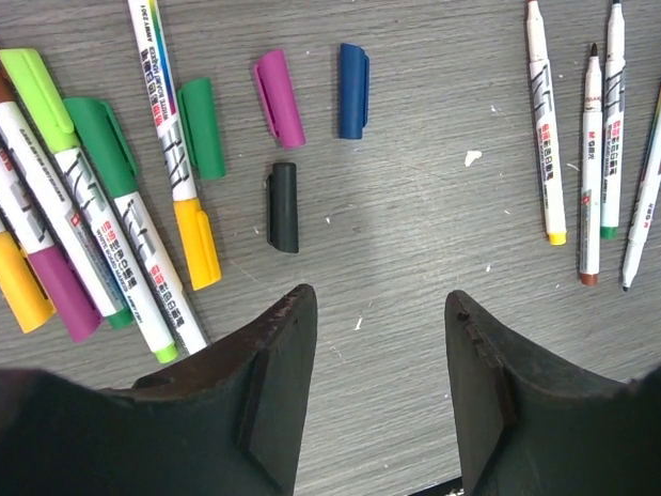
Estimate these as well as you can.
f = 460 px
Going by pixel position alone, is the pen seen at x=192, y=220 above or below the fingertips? above
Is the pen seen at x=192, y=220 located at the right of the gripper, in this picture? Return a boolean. false
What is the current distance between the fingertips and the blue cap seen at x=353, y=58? 0.116 m
